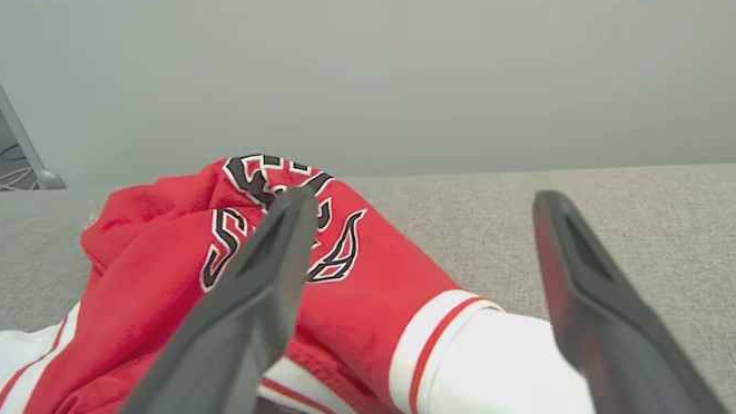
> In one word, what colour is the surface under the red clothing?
Grey
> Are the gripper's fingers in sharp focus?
No, the gripper's fingers look blurry because they are close to the camera.
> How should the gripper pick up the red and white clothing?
Pinch a raised fold gently
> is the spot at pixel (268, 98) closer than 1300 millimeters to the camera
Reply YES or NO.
YES
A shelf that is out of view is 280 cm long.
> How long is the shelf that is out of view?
280 cm
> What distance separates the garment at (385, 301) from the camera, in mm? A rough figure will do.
244 millimeters
